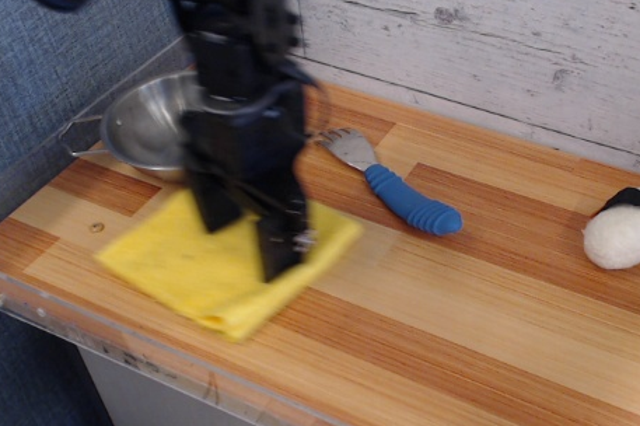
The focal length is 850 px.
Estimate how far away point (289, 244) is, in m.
0.450
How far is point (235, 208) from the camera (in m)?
0.506
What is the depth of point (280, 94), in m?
0.422
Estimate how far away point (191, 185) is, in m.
0.474
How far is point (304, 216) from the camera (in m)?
0.446
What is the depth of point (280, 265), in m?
0.470
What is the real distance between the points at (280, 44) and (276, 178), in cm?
7.0
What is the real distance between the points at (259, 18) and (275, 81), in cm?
5.3
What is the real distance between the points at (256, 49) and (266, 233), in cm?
9.3
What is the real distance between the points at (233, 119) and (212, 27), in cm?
4.5
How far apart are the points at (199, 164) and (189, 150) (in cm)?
1.0
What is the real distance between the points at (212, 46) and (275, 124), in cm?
5.6
